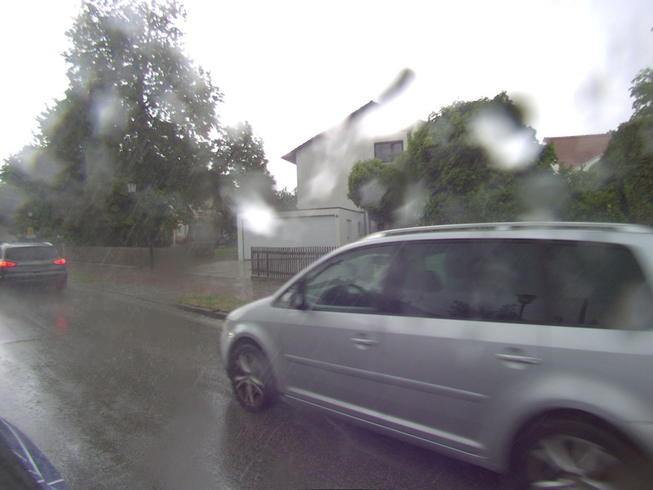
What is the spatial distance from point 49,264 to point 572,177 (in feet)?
47.0

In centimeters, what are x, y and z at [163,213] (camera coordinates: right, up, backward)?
(-949, 179, -2432)

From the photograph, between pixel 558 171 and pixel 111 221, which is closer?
pixel 558 171

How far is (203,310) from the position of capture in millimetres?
9158

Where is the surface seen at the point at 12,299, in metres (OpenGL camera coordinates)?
(-8.60, -1.46, -11.63)

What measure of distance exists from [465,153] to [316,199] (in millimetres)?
19661

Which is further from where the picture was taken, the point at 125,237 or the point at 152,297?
the point at 125,237

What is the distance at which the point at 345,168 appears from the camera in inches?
1078

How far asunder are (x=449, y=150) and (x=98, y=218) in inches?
1007

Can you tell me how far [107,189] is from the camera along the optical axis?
23478 mm

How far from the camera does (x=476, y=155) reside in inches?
347

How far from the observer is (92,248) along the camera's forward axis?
27184 millimetres

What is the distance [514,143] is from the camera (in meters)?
8.97

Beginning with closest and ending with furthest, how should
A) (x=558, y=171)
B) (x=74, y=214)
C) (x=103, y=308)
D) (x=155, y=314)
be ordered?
(x=558, y=171)
(x=155, y=314)
(x=103, y=308)
(x=74, y=214)

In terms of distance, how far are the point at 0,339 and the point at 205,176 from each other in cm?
2059

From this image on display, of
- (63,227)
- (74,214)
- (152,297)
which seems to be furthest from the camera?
(63,227)

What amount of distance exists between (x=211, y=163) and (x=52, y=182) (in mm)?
9761

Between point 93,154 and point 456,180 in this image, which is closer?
point 456,180

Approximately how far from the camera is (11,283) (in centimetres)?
1215

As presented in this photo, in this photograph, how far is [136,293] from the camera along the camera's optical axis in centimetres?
1293

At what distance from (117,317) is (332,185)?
65.9 ft

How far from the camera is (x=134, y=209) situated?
25057 mm

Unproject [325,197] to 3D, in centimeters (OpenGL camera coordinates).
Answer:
(0, 314, -2787)
